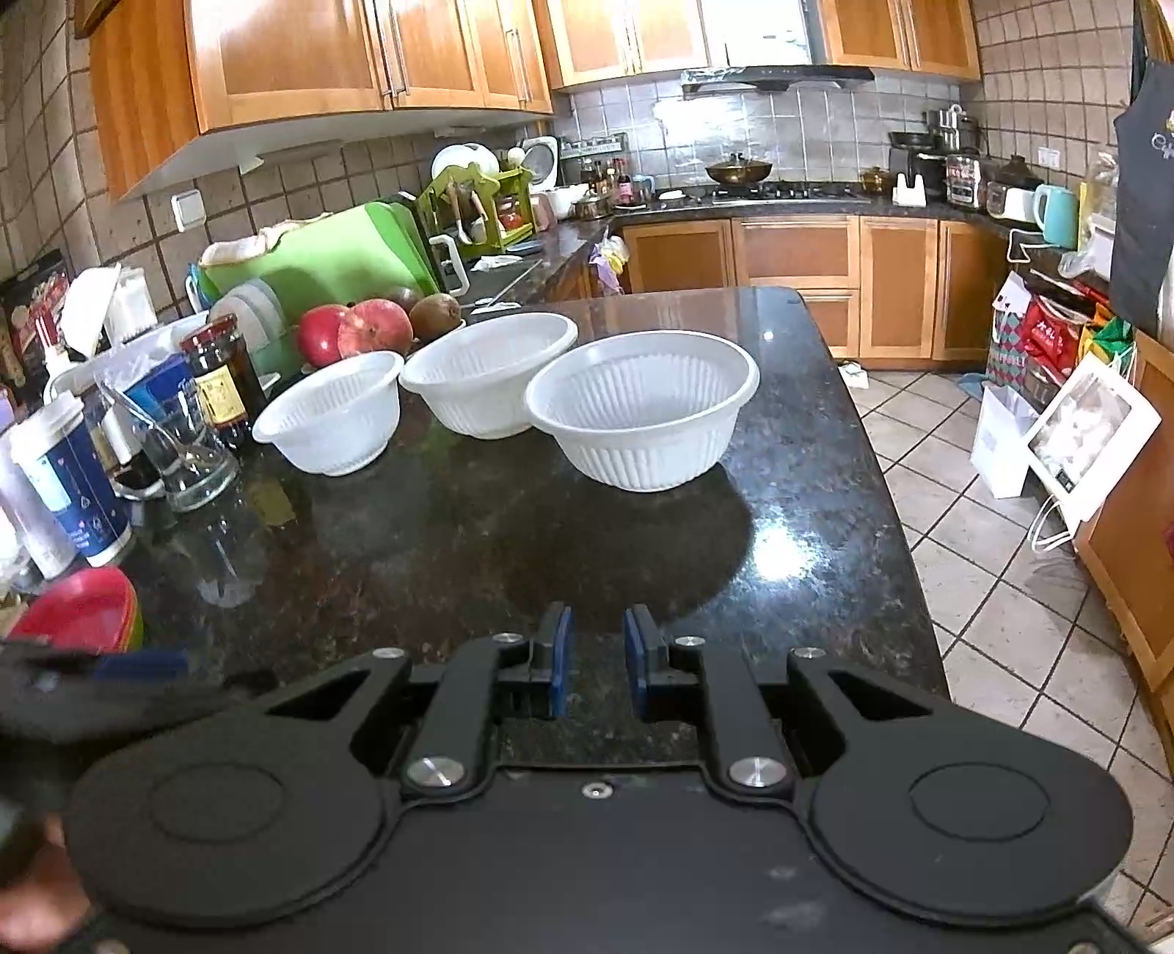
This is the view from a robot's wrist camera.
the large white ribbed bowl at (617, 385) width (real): 10.3 centimetres
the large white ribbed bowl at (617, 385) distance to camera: 34.0 centimetres
